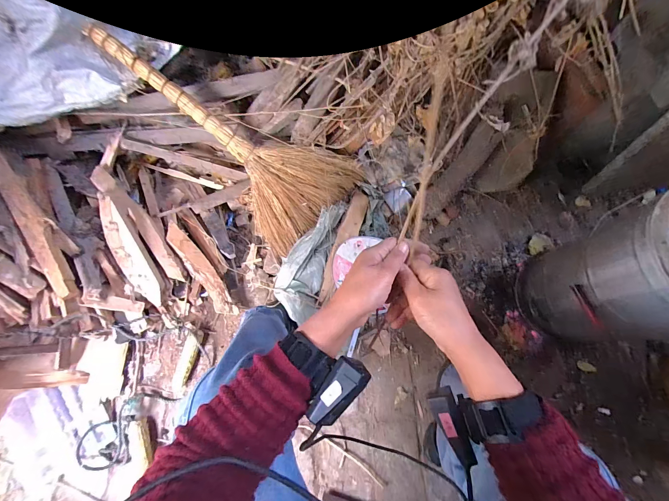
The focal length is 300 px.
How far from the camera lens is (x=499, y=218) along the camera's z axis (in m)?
0.91

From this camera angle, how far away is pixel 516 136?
881 millimetres

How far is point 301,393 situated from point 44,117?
3.243ft

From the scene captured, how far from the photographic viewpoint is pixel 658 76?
2.271ft

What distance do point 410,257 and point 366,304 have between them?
8.3cm

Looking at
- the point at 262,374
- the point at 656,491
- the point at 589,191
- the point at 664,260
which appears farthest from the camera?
the point at 589,191

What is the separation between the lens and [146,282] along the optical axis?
81.1 centimetres

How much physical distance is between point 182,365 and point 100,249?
393 mm

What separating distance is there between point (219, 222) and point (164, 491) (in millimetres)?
748

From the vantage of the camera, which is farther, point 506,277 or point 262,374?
point 506,277

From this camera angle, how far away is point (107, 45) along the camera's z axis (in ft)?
2.28

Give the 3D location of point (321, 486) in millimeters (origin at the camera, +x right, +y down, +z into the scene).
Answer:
(-31, 562, 716)

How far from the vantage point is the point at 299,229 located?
85.2cm

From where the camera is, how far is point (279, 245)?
87.7 cm

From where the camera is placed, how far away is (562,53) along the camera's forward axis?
59.7 centimetres

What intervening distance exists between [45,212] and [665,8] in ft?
5.16

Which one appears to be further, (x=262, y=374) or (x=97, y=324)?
(x=97, y=324)

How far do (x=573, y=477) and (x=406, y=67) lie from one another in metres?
0.70

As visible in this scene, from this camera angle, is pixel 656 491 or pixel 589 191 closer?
pixel 656 491

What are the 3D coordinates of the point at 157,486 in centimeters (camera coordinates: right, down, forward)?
(-14.1, 18.8, 24.0)

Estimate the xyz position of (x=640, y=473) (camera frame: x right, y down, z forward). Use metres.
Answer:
(0.698, 0.509, 0.685)

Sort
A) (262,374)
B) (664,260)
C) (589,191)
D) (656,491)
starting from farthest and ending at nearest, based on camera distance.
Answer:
(589,191), (656,491), (664,260), (262,374)

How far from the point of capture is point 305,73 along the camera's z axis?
2.412 ft
